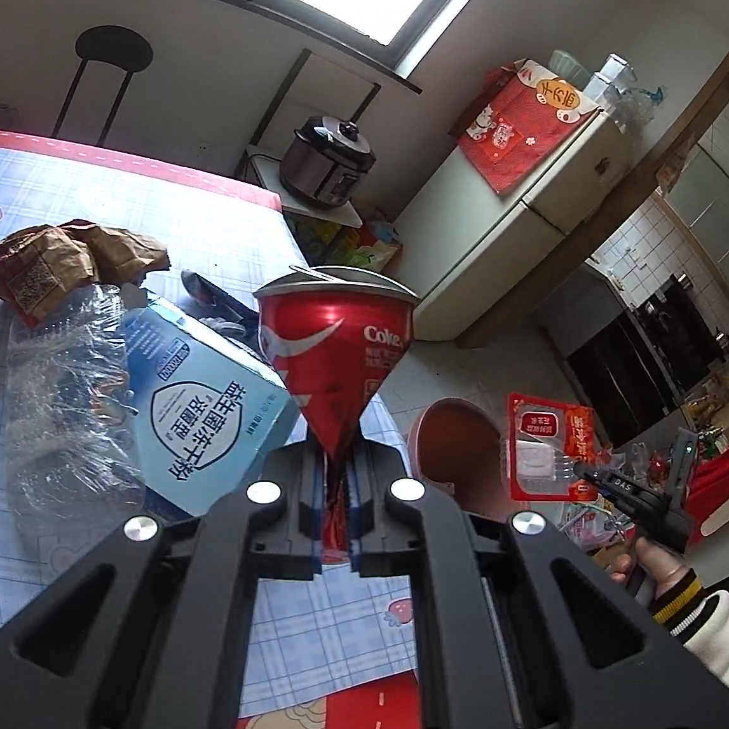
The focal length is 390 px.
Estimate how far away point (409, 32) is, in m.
1.311
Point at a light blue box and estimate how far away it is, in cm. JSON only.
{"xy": [214, 410], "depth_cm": 25.0}
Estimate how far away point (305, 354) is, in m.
0.097
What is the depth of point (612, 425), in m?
2.504
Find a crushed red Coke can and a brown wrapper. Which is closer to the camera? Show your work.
Crushed red Coke can: pixel (334, 327), depth ≈ 9.7 cm
Brown wrapper: pixel (34, 266), depth ≈ 23.6 cm
Compare the depths: 9.7 < 23.6
Answer: crushed red Coke can
